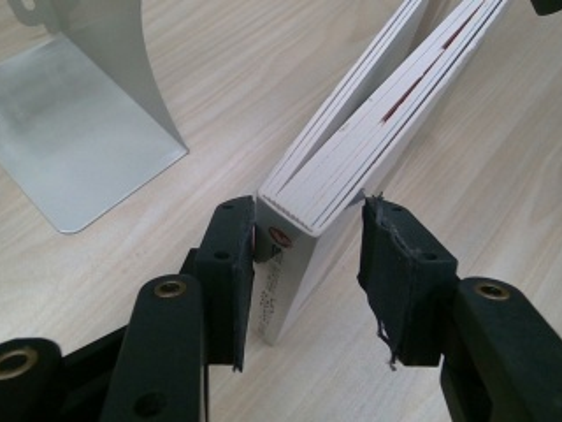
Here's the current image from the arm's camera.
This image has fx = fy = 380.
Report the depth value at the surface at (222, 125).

The surface at (222, 125) sits 0.244 m from the camera.

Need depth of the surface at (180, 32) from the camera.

The surface at (180, 32) lies at roughly 0.278 m from the camera.

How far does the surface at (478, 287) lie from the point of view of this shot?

The distance between the lens and the surface at (478, 287) is 0.067 m.

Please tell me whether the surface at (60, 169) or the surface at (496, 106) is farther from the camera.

Of the surface at (60, 169) and the surface at (496, 106), the more distant from the viewpoint is the surface at (496, 106).

